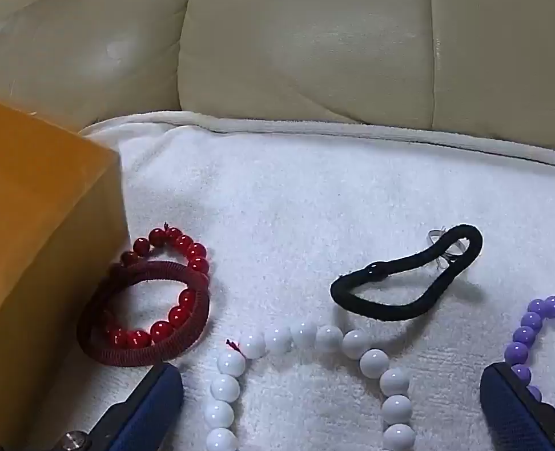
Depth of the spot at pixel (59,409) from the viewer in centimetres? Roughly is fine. 10
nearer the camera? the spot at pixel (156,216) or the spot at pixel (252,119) spot at pixel (156,216)
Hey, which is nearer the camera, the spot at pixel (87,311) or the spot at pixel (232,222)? spot at pixel (87,311)
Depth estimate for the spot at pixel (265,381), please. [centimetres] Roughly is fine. 11
